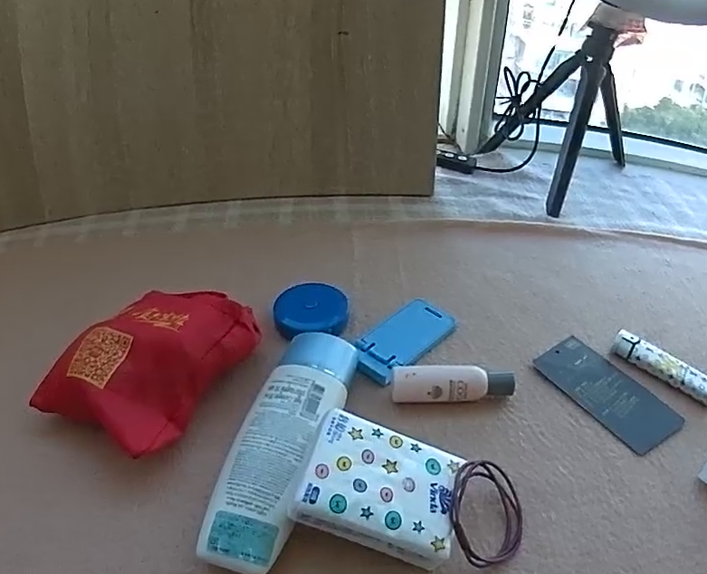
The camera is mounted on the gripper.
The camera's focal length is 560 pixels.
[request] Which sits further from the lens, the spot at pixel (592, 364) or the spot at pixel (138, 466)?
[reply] the spot at pixel (592, 364)
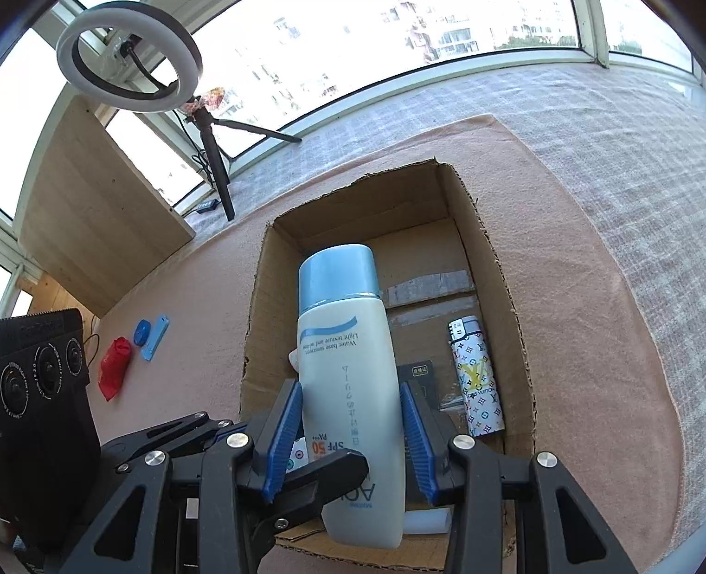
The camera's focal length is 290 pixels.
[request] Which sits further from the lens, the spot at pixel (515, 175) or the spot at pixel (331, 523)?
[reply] the spot at pixel (515, 175)
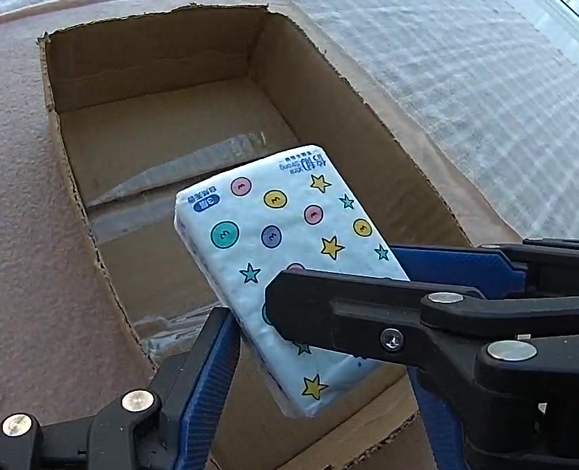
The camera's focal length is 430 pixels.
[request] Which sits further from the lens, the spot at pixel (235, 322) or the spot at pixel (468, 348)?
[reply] the spot at pixel (235, 322)
